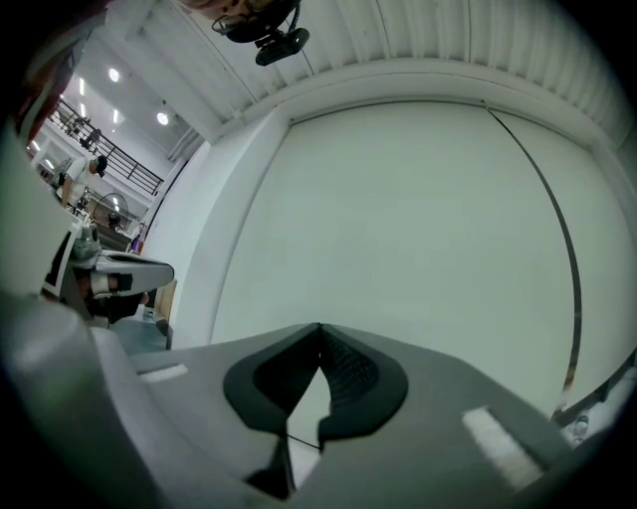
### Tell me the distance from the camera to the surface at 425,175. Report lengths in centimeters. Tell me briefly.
Estimated at 50.0 centimetres.

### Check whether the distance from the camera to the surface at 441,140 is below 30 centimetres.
no

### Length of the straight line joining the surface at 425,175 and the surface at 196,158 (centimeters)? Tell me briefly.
approx 284.5 centimetres

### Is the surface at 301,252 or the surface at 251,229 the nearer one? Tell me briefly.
The surface at 301,252, by the look of it.

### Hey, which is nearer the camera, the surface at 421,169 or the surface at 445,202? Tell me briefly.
The surface at 445,202 is closer.

